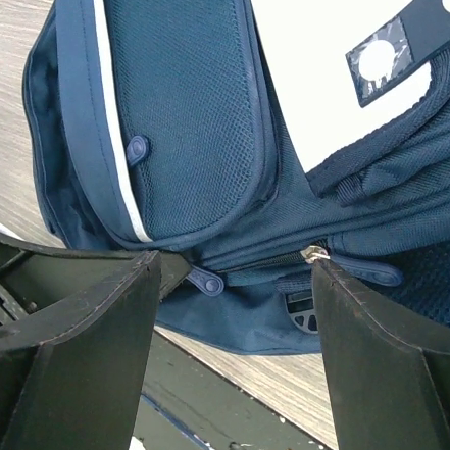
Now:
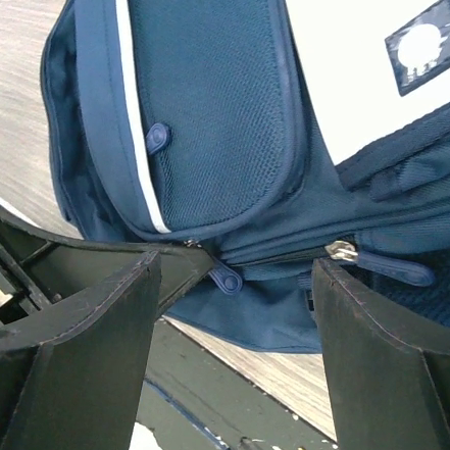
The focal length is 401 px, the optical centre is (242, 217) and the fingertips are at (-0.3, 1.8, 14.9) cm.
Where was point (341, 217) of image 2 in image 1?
[313, 223]
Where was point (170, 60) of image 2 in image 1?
[148, 75]
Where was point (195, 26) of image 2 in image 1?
[170, 41]
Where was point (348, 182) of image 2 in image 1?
[318, 188]
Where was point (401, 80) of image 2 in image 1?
[361, 91]
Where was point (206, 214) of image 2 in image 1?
[185, 223]
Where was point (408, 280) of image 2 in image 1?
[379, 280]
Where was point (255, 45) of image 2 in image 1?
[226, 60]
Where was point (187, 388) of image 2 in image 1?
[175, 396]
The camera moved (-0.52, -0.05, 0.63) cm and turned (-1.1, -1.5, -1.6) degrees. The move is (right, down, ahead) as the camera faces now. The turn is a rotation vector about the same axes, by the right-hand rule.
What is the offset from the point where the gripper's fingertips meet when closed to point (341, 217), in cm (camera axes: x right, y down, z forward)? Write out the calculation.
Same point in image 1: (313, 223)
Lens distortion: small
With the camera's turn undone = (313, 223) rotated by (1.1, 1.5, 1.6) degrees = (324, 217)
Parallax in x = 324 − 341 = -17 px
Pixels from centre = 324 − 242 = 82 px
Depth = (focal length × move right − pixels from centre × move ahead) ÷ parallax = (401 × (-0.52) − 82 × 0.63) ÷ (-17) = (-208.52 − 51.66) ÷ (-17) = -260.18 ÷ (-17) = 15.3 cm
Right of the camera = (x − centre x) × depth ÷ focal length = (341 − 242) × 15.3 ÷ 401 = 3.8 cm
Down from the camera = (y − centre y) × depth ÷ focal length = (217 − 217) × 15.3 ÷ 401 = 0.0 cm
Offset = (right, down, depth) − fingertips = (3.8, 0.0, 15.3) − (-0.3, 1.8, 14.9) = (4.1, -1.8, 0.4) cm
Between the fingers? no
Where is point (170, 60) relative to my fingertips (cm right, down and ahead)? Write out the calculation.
Same point in image 1: (148, 75)
Lens distortion: small
With the camera's turn undone = (148, 75) rotated by (1.1, 1.5, 1.6) degrees = (162, 65)
Parallax in x = 162 − 170 = -8 px, too small to triangulate
Estimated depth ≈ 21.6 cm
Right of the camera = (x − centre x) × depth ÷ focal length = (170 − 242) × 21.6 ÷ 401 = -3.9 cm
Down from the camera = (y − centre y) × depth ÷ focal length = (60 − 217) × 21.6 ÷ 401 = -8.5 cm
Offset = (right, down, depth) − fingertips = (-3.9, -8.5, 21.6) − (-0.3, 1.8, 14.9) = (-3.6, -10.3, 6.7) cm
Between the fingers? no
